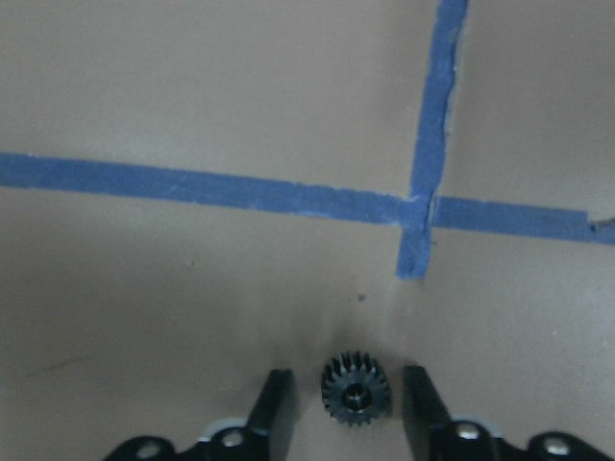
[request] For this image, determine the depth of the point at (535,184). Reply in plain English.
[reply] The point at (535,184) lies at roughly 0.142 meters from the camera.
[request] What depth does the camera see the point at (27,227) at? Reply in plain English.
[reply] The distance from the camera to the point at (27,227) is 0.138 meters.
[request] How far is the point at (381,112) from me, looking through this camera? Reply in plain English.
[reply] The picture puts the point at (381,112) at a depth of 0.136 meters.
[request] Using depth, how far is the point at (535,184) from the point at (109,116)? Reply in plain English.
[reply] The 3D distance between the point at (535,184) and the point at (109,116) comes to 0.134 meters.
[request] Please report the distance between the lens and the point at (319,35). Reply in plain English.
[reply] Seen from the camera, the point at (319,35) lies at a depth of 0.131 meters.
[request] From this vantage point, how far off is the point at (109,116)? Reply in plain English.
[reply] From where the picture was taken, the point at (109,116) is about 0.133 meters away.
